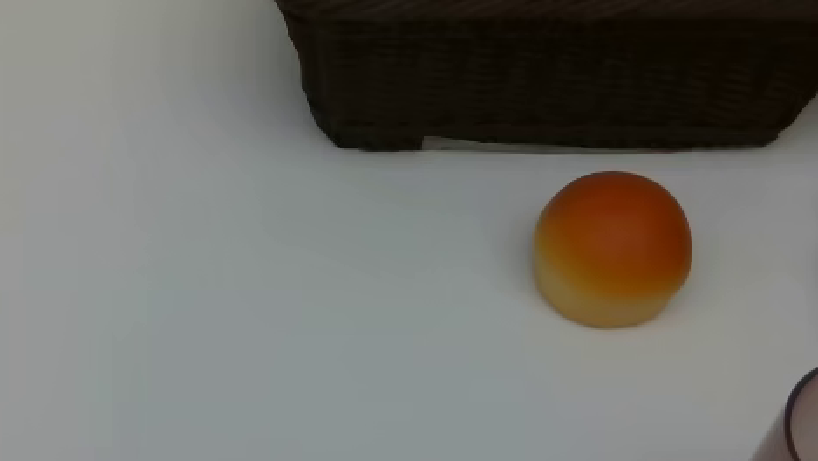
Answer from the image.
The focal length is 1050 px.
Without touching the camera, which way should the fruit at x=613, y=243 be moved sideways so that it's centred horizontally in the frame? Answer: left
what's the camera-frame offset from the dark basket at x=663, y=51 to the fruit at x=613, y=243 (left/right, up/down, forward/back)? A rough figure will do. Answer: left: 26 millimeters; down: 85 millimeters; back: 18 millimeters
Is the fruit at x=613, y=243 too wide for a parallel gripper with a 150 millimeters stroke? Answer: nope
